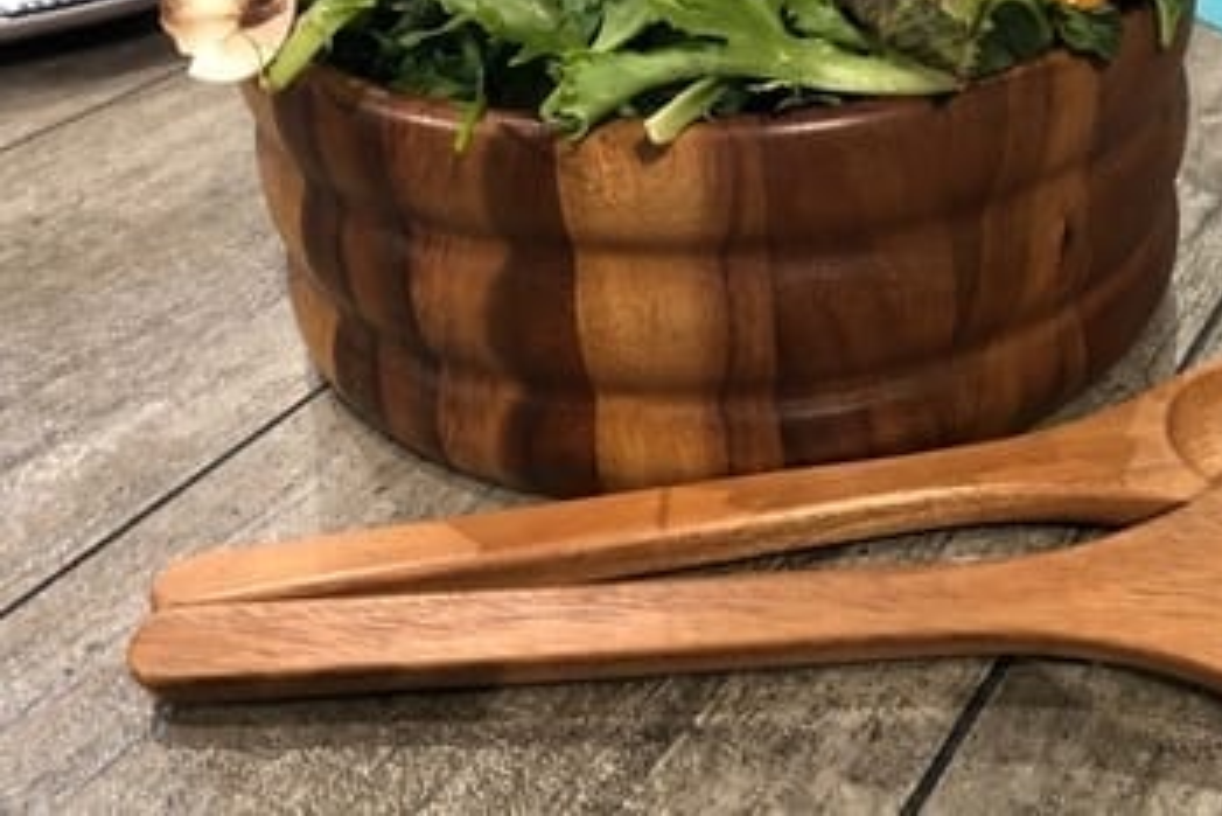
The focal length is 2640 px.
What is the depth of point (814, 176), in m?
0.605
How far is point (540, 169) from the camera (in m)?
0.606
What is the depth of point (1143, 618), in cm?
58.6
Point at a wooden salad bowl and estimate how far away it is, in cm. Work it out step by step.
Pixel: (730, 267)
Edge pixels: (295, 295), (1178, 232)
Size in pixels = √((1178 − 295)² + (295 − 232)²) = 885 px
True size ≈ 21.3 cm
Depth = focal length × true size / size in pixels = 2640 × 21.3 / 885 = 63.5 cm
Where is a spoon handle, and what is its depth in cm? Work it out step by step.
Pixel: (614, 632)
Edge pixels: (131, 653), (1192, 558)
Size in pixels = √((1192 − 131)² + (653 − 558)²) = 1065 px
True size ≈ 23.6 cm
Depth = focal length × true size / size in pixels = 2640 × 23.6 / 1065 = 58.5 cm
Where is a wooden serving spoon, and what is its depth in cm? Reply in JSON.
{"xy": [1192, 597], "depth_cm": 59.0}
